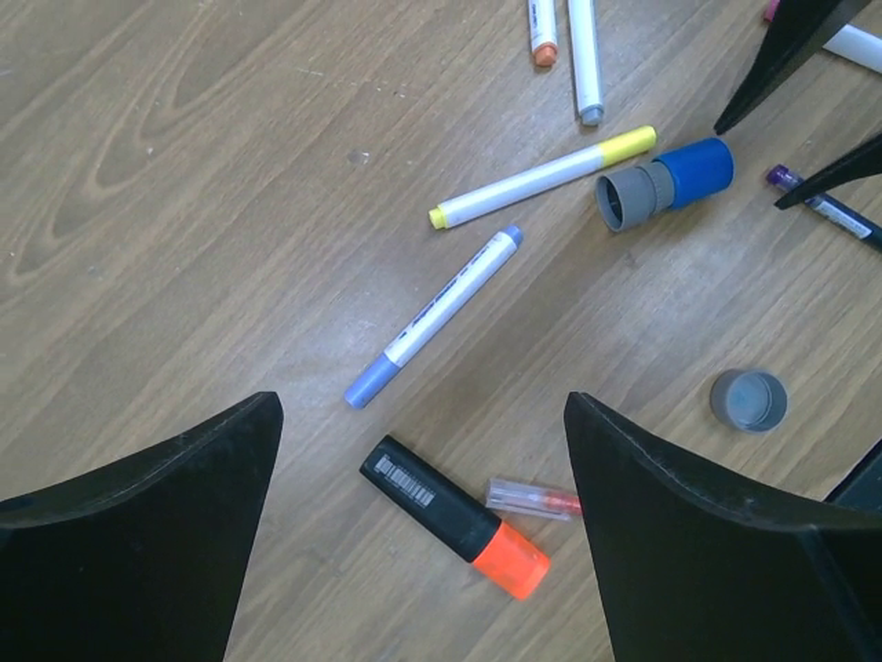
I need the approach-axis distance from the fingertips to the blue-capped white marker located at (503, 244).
13.0 cm.
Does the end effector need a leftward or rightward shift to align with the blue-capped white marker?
Right.
